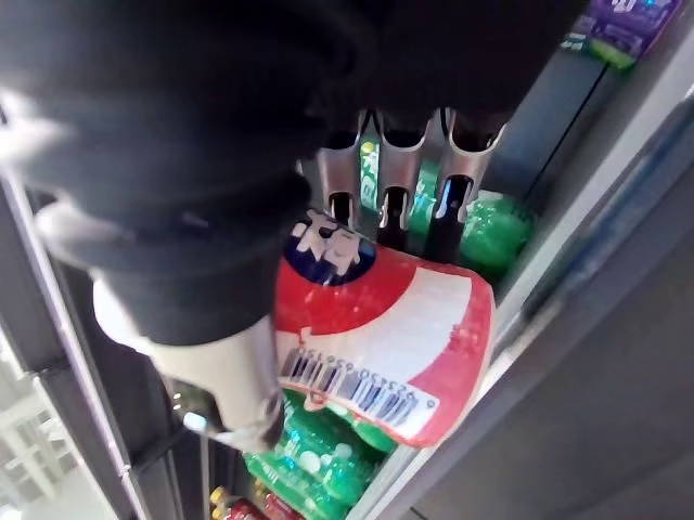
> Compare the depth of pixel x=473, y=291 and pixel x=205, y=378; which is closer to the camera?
pixel x=205, y=378
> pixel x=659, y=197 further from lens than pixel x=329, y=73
Yep
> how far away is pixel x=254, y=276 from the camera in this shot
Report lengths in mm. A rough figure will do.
61
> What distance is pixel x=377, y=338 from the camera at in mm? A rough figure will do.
94
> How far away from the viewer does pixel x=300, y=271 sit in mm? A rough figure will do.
99
